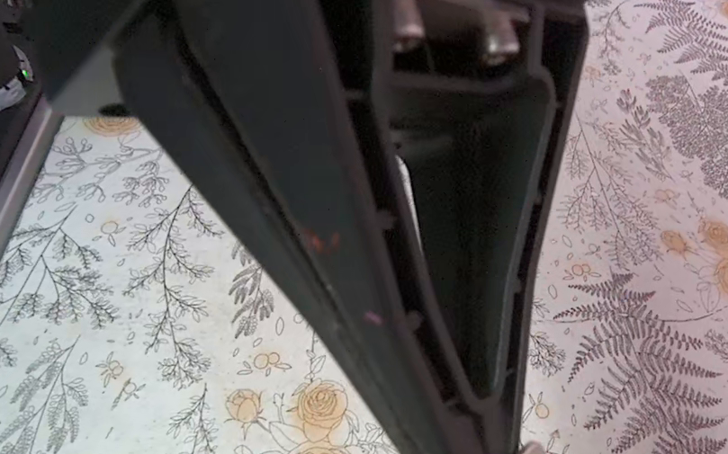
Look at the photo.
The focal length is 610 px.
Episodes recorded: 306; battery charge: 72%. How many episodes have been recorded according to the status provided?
A total of 306 episodes have been recorded.
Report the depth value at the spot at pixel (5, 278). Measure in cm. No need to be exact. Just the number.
39
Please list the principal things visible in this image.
Black tapered object, metallic cylindrical parts, patterned pale surface
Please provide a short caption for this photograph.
Dark tapered object above a patterned surface
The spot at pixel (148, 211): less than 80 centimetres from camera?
yes
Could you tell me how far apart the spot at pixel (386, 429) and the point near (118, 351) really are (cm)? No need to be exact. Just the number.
29
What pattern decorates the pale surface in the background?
Botanical print with flowers and ferns
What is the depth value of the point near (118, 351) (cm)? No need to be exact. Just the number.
36
